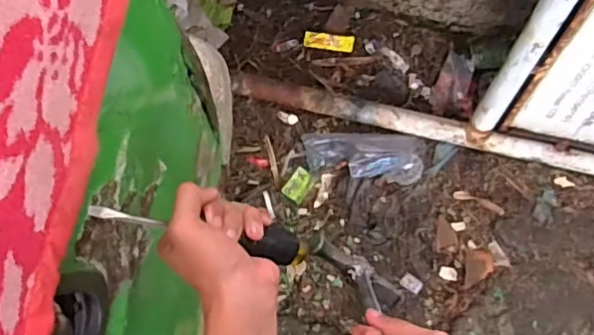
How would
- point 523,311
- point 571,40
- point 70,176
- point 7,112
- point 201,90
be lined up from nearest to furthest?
point 7,112 < point 70,176 < point 201,90 < point 571,40 < point 523,311

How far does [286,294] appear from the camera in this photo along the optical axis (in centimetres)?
136.8

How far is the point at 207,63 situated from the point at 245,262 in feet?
1.588

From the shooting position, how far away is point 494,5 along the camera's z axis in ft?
4.420

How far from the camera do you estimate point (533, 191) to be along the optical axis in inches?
55.06

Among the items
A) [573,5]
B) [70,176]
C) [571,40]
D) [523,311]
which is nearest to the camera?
[70,176]

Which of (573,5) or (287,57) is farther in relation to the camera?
(287,57)

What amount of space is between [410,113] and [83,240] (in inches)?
42.44

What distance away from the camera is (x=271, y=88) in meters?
1.396

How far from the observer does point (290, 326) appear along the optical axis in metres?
1.348

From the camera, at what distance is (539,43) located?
3.545ft

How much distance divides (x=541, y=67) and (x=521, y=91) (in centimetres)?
6.6

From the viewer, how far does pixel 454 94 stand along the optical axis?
1.442 m

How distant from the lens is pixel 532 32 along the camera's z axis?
1.073m

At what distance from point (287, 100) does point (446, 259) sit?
0.537m

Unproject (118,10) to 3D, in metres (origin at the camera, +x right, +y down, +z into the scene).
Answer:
(-0.119, -0.104, 0.389)

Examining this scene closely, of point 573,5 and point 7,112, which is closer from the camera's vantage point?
point 7,112

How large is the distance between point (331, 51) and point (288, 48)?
0.108 metres

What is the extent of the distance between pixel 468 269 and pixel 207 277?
1084 millimetres

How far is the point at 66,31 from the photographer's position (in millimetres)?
341

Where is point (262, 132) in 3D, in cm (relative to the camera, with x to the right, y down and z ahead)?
(-8.5, -8.8, 145.0)

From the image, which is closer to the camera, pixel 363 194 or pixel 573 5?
pixel 573 5

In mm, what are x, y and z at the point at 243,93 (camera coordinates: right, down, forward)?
(-129, -180, 1417)
